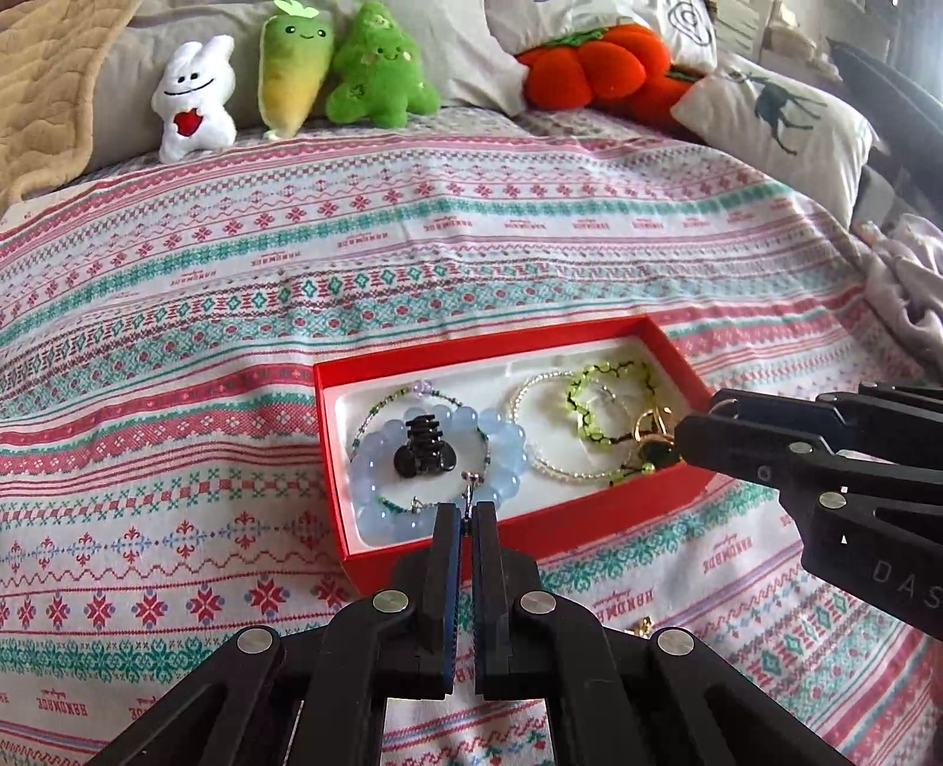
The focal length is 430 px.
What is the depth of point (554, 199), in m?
0.388
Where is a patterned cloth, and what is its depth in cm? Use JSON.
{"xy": [171, 304], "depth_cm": 24.3}
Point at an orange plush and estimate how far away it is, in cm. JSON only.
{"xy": [617, 70], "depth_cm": 58.1}
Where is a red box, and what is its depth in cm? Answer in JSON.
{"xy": [567, 525], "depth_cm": 16.2}
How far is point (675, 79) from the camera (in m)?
0.634
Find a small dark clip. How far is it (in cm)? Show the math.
Location: (424, 453)
Edges: (415, 418), (428, 474)
Size in pixels = sqrt((428 - 415)^2 + (474 - 418)^2) = 57 px
Real size ≈ 2.3 cm
Distance from the camera = focal length * real size / size in pixels = 430 * 2.3 / 57 = 17.4 cm
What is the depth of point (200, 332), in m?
0.229
